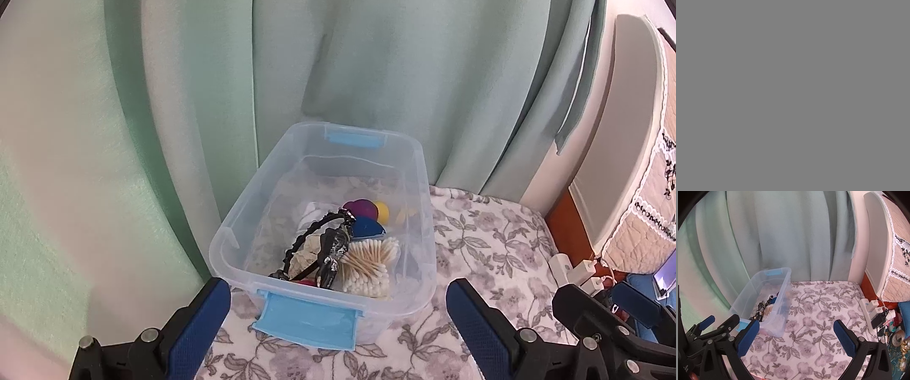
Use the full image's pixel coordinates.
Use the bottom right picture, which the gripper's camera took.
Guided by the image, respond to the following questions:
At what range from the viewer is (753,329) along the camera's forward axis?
0.283ft

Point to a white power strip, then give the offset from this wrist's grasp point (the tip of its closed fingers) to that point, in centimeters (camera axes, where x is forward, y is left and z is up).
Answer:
(866, 311), offset (17.2, -32.0, -4.7)

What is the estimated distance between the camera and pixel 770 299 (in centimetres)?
39.0

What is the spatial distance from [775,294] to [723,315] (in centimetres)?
33.4

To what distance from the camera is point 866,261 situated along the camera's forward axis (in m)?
0.37

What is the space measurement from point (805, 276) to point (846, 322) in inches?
13.59

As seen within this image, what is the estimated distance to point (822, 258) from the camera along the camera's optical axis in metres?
0.40

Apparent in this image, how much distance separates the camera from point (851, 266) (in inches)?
16.98

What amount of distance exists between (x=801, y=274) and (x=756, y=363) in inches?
20.53

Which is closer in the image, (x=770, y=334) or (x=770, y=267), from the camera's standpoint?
(x=770, y=334)

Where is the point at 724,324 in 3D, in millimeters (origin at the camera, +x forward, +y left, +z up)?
(95, 105, -47)

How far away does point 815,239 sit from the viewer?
12.83 inches

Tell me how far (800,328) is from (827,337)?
0.12 metres

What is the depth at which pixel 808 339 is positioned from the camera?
315 mm

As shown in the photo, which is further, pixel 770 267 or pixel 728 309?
pixel 770 267

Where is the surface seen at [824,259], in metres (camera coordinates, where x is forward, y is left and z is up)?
(0.404, -0.142, 0.165)

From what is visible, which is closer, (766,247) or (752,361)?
(752,361)

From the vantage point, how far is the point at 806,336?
1.068ft
